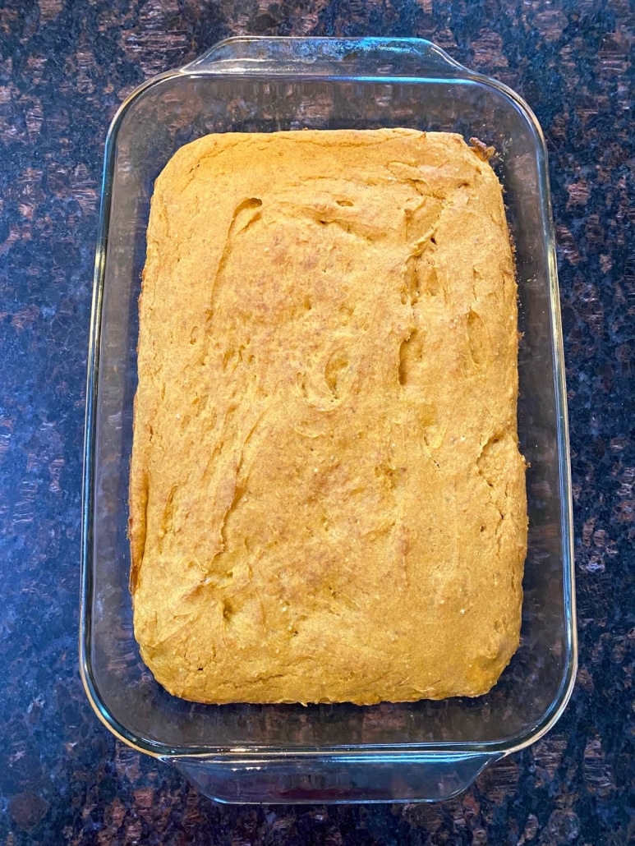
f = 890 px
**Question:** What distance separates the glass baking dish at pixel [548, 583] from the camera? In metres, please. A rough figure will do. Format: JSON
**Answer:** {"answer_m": 0.43}

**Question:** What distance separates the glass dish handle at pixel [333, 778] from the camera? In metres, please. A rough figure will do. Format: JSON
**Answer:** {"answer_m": 0.43}

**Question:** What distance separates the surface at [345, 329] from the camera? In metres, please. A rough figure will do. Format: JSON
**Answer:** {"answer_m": 0.42}

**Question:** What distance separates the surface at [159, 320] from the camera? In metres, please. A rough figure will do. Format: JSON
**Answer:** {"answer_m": 0.43}

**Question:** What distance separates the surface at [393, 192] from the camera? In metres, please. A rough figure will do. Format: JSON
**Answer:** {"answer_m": 0.43}

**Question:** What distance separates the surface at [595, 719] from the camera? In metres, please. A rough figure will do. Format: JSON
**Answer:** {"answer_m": 0.45}

